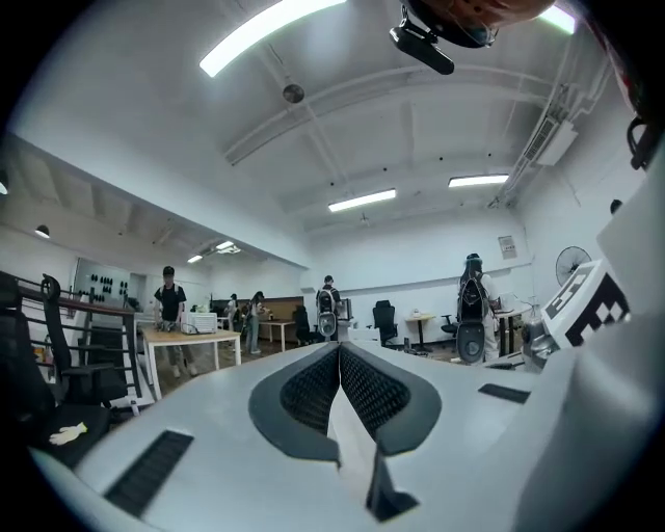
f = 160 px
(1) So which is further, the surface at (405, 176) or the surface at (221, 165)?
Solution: the surface at (405, 176)
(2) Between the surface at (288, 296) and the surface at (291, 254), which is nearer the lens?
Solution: the surface at (291, 254)
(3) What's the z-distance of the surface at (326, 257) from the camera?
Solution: about 3.99 metres
